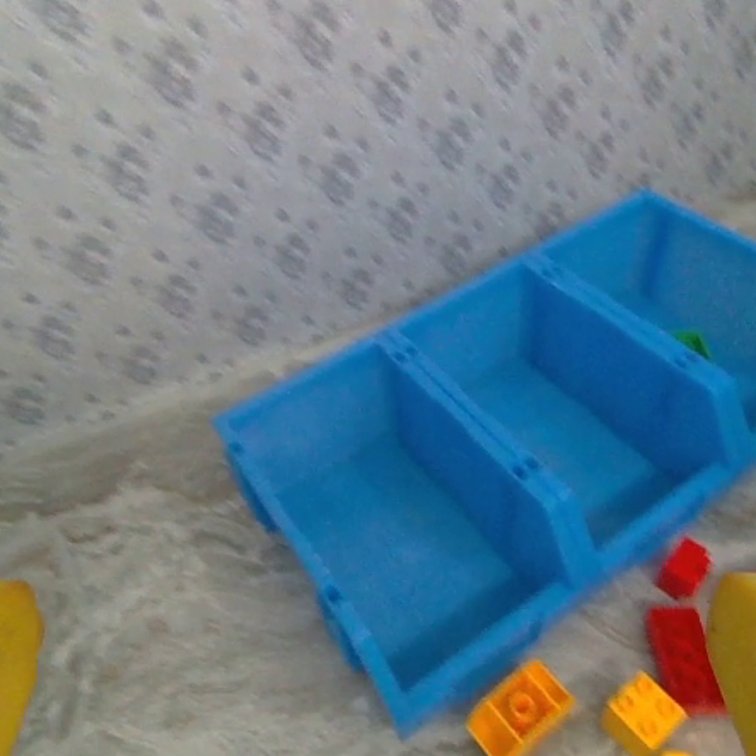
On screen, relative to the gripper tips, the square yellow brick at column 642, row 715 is lower.
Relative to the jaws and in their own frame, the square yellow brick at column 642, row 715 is 16 cm to the right, 28 cm down and 20 cm forward.
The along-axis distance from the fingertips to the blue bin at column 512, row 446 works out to 31 cm.
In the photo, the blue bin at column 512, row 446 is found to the right of the gripper.
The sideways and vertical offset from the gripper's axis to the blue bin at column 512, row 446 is 10 cm to the right and 17 cm down.
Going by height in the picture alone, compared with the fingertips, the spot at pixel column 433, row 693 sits lower.
